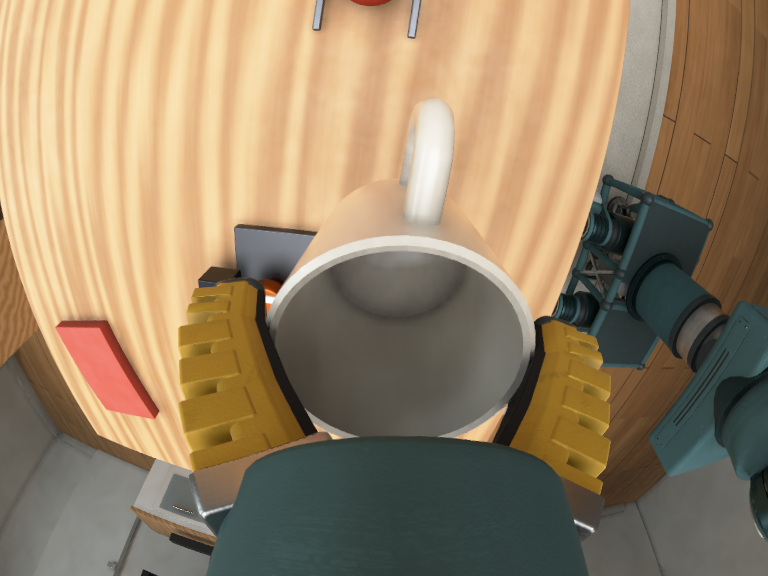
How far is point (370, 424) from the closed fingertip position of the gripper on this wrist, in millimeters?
38

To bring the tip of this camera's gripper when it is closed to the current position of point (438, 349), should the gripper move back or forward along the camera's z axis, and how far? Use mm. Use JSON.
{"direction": "forward", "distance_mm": 43}

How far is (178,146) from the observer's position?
308 millimetres

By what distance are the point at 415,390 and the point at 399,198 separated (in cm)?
8.1

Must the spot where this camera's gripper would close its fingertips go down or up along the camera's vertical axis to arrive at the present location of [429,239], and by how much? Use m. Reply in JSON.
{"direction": "up", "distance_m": 0.030}

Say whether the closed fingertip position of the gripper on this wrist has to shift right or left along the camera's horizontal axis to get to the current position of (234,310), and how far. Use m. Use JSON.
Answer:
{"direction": "left", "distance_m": 0.048}

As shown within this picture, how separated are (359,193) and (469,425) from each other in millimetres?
104

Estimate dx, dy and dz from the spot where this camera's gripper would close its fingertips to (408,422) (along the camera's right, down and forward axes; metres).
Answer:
(0.005, 0.035, 0.012)

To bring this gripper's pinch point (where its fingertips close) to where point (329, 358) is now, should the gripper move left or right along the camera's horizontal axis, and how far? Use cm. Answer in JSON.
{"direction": "left", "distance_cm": 2.9}

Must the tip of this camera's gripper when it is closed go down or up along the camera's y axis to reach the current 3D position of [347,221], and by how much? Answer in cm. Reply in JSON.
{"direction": "up", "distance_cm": 3.9}

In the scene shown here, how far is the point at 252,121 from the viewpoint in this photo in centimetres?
29.9

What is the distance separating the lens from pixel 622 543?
6.953 feet

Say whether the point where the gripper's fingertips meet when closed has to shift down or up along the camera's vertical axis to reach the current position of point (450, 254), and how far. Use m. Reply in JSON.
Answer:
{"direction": "up", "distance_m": 0.027}

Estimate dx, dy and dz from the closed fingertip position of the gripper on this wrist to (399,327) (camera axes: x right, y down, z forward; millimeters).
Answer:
(3, 3, 68)

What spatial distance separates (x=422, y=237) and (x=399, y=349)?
0.098 m

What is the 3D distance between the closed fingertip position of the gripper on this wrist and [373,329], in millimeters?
64

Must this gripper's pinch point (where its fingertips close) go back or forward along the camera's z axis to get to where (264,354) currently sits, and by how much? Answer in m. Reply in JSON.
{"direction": "back", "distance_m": 0.036}

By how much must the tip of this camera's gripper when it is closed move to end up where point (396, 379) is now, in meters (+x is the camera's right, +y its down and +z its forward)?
(0.001, 0.023, 0.034)

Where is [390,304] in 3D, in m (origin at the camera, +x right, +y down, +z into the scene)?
(0.004, 0.009, 0.190)

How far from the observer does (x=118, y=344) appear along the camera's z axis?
456mm
